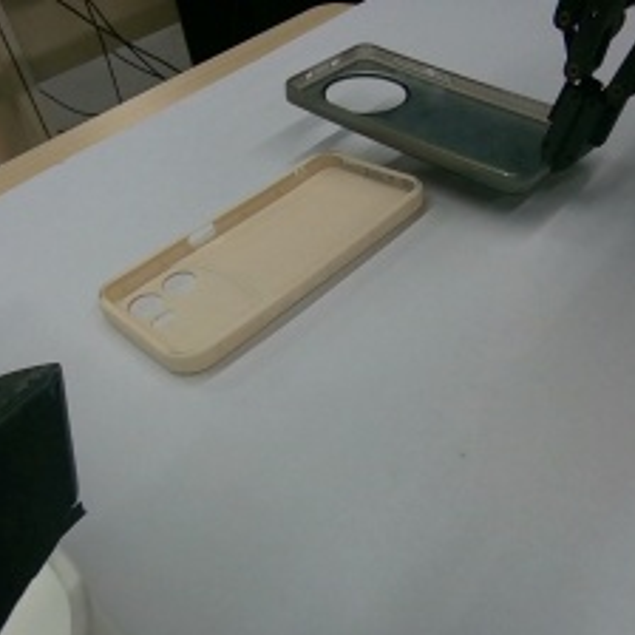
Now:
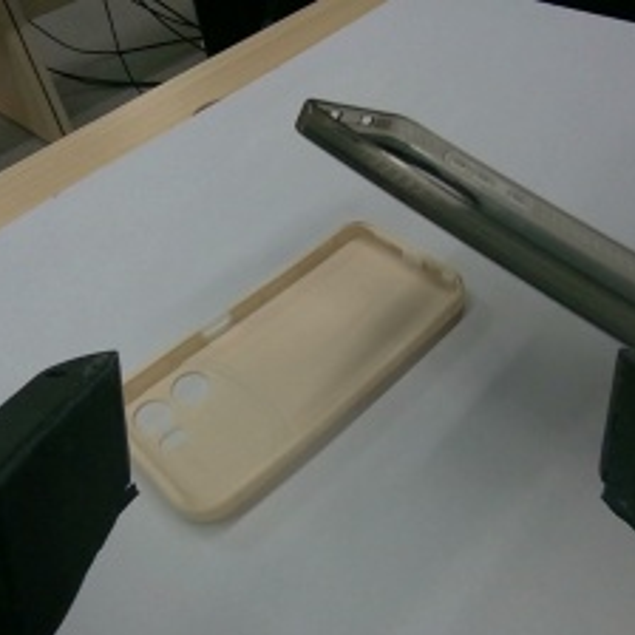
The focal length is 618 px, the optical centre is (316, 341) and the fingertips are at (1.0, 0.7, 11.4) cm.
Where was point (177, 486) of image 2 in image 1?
[166, 346]
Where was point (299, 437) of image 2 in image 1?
[275, 302]
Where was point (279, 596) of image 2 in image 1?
[257, 420]
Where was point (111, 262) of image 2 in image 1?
[108, 201]
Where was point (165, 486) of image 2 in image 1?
[155, 344]
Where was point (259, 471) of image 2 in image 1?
[239, 328]
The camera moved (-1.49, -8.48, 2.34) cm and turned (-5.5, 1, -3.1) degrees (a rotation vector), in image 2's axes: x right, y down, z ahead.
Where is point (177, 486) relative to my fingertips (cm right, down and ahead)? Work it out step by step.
In image 1: (166, 346)
Lens distortion: small
Without the rotation = (166, 346) rotated by (5.5, -1, 3.1) degrees = (155, 278)
Shift in y = 278 - 486 = -208 px
Pixels from centre = 278 - 341 = -63 px
Depth = (focal length × move down - pixels from centre × move ahead) / shift = (618 × (-8.48) - (-63) × 2.34) / (-208) = (-5240.64 - (-147.42)) / (-208) = -5093.22 / (-208) = 24.5 cm
Right of the camera = (x - centre x) × depth / focal length = (177 - 316) × 24.5 / 618 = -5.5 cm
Down from the camera = (y - centre y) × depth / focal length = (486 - 341) × 24.5 / 618 = 5.7 cm
Offset = (right, down, depth) - fingertips = (-5.5, 5.7, 24.5) - (1.0, 0.7, 11.4) = (-6.5, 5.0, 13.1) cm
Between the fingers? no
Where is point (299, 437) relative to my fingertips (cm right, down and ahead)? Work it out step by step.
In image 1: (275, 302)
Lens distortion: small
Without the rotation = (275, 302) rotated by (5.5, -1, 3.1) degrees = (267, 239)
Shift in y = 239 - 437 = -198 px
Pixels from centre = 239 - 341 = -102 px
Depth = (focal length × move down - pixels from centre × move ahead) / shift = (618 × (-8.48) - (-102) × 2.34) / (-198) = (-5240.64 - (-238.68)) / (-198) = -5001.96 / (-198) = 25.3 cm
Right of the camera = (x - centre x) × depth / focal length = (299 - 316) × 25.3 / 618 = -0.7 cm
Down from the camera = (y - centre y) × depth / focal length = (437 - 341) × 25.3 / 618 = 3.9 cm
Offset = (right, down, depth) - fingertips = (-0.7, 3.9, 25.3) - (1.0, 0.7, 11.4) = (-1.7, 3.2, 13.9) cm
Between the fingers? no
